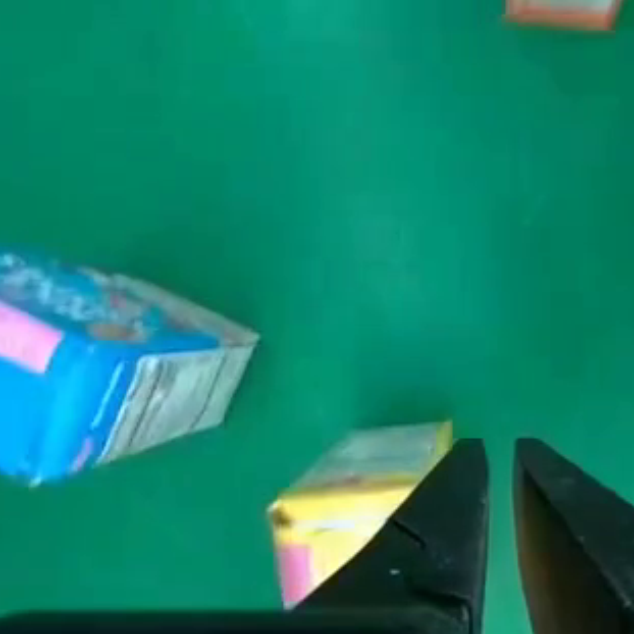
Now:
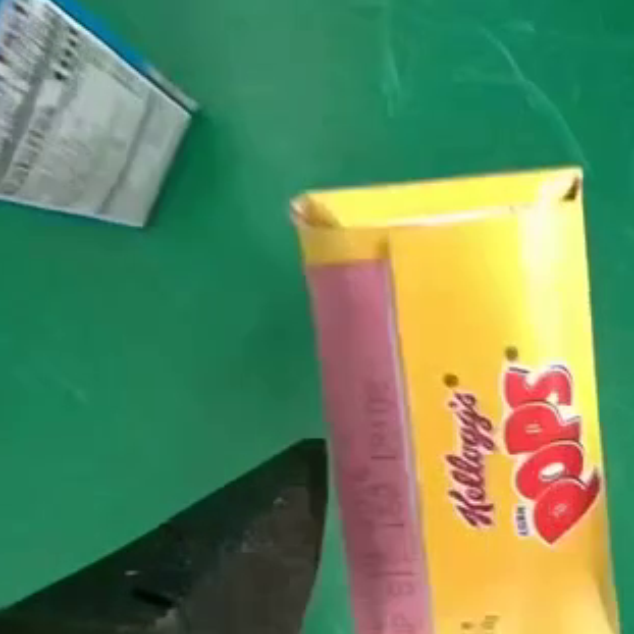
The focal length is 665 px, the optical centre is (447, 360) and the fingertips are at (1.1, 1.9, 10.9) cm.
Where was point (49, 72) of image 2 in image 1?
[157, 389]
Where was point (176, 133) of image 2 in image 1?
[243, 361]
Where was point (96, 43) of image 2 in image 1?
[185, 355]
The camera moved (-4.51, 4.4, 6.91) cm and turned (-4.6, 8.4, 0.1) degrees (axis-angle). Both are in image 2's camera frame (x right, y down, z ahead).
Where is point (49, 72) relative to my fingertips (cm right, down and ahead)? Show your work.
Match in image 1: (157, 389)
Lens distortion: small
With the camera's turn undone = (157, 389) rotated by (4.6, -8.4, -0.1) degrees = (32, 336)
Disparity in y = 336 - 72 = 264 px
Pixels from centre = 336 - 360 = -24 px
Depth = (focal length * move down - pixels from centre * move ahead) / disparity = (665 * 4.4 - (-24) * 6.91) / 264 = (2926 - (-165.84)) / 264 = 3091.84 / 264 = 11.7 cm
Right of the camera = (x - centre x) * depth / focal length = (49 - 447) * 11.7 / 665 = -7.0 cm
Down from the camera = (y - centre y) * depth / focal length = (72 - 360) * 11.7 / 665 = -5.1 cm
From the fingertips = (right, down, depth) - fingertips = (-7.0, -5.1, 11.7) - (1.1, 1.9, 10.9) = (-8.1, -7.0, 0.8) cm
Between the fingers? no
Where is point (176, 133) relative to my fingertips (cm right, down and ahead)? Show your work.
Match in image 1: (243, 361)
Lens distortion: small
With the camera's turn undone = (243, 361) rotated by (4.6, -8.4, -0.1) degrees = (130, 306)
Disparity in y = 306 - 133 = 173 px
Pixels from centre = 306 - 360 = -54 px
Depth = (focal length * move down - pixels from centre * move ahead) / disparity = (665 * 4.4 - (-54) * 6.91) / 173 = (2926 - (-373.14)) / 173 = 3299.14 / 173 = 19.1 cm
Right of the camera = (x - centre x) * depth / focal length = (176 - 447) * 19.1 / 665 = -7.8 cm
Down from the camera = (y - centre y) * depth / focal length = (133 - 360) * 19.1 / 665 = -6.5 cm
From the fingertips = (right, down, depth) - fingertips = (-7.8, -6.5, 19.1) - (1.1, 1.9, 10.9) = (-8.9, -8.4, 8.2) cm
Between the fingers? no
